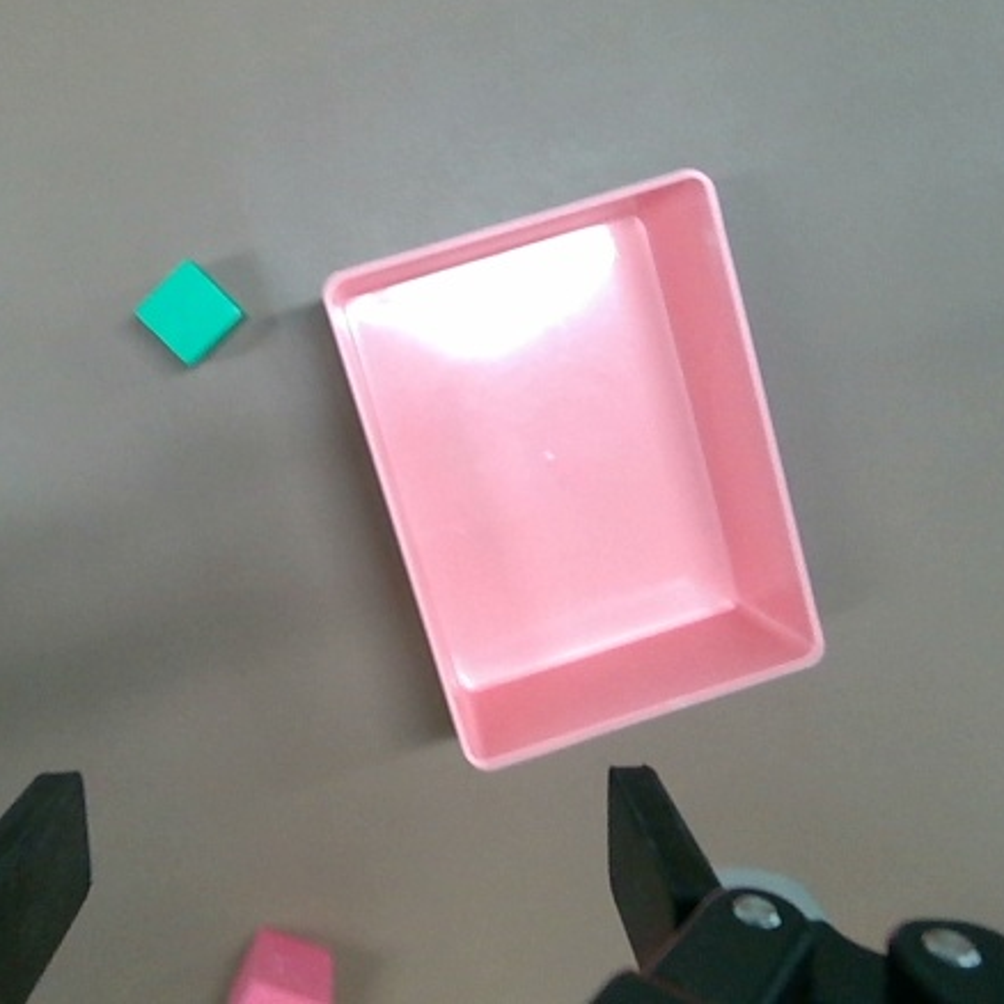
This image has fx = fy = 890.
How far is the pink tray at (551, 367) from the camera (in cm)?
59.6
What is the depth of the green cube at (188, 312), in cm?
55.4
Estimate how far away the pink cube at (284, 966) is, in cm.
66.5
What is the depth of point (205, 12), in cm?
58.2
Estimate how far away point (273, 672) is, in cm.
64.3
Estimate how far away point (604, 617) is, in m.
0.655
